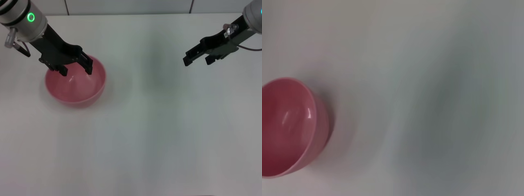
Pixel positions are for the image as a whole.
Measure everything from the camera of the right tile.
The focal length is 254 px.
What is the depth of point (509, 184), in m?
0.348
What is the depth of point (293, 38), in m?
0.494
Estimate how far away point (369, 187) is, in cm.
39.2
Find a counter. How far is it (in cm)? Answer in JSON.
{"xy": [433, 102], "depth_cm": 38.9}
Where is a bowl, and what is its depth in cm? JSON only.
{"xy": [288, 127], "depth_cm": 41.8}
